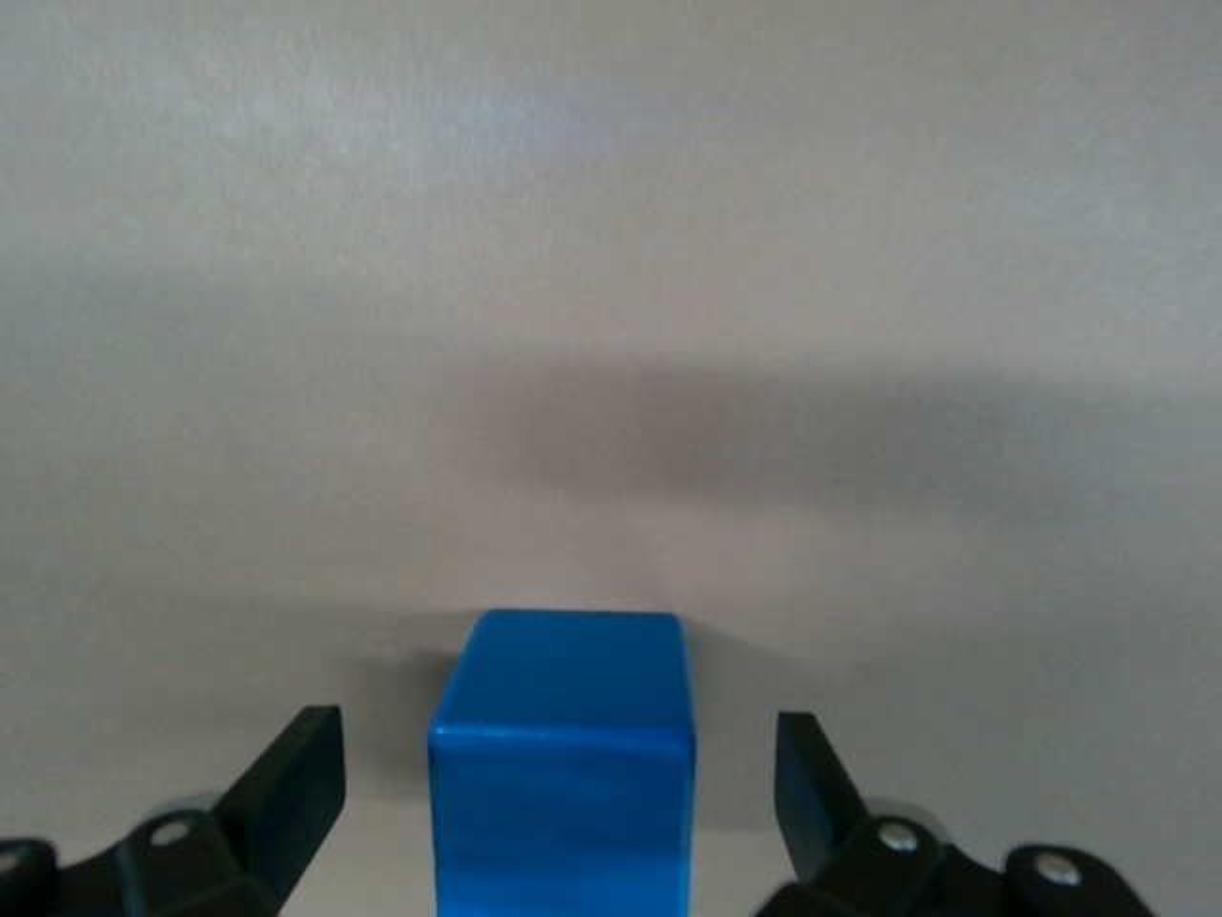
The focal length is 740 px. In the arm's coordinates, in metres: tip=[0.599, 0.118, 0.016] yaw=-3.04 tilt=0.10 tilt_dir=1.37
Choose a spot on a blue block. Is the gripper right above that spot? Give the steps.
Blue block: at (562, 734)
Spot straight below the gripper: (567, 730)
Offset right in the image ≈ 0.002 m
Offset up in the image ≈ 0.019 m
Image right, in the arm's axes = (cos(yaw), sin(yaw)) = (cos(-3.04), sin(-3.04)) = (-0.995, -0.101)
Image up, in the arm's axes = (-sin(yaw), cos(yaw)) = (0.101, -0.995)
Move = offset right × image right + offset up × image up = 0.002 × (-0.995, -0.101) + 0.019 × (0.101, -0.995) = (0.000, -0.019) m
Goal = tip + move = (0.599, 0.118) + (0.000, -0.019) = (0.599, 0.099) m
Distance to move = √(0.000² + (-0.019)²) = 0.019 m
Lined up (within 0.02 m)? 0.019 < 0.02, so yes
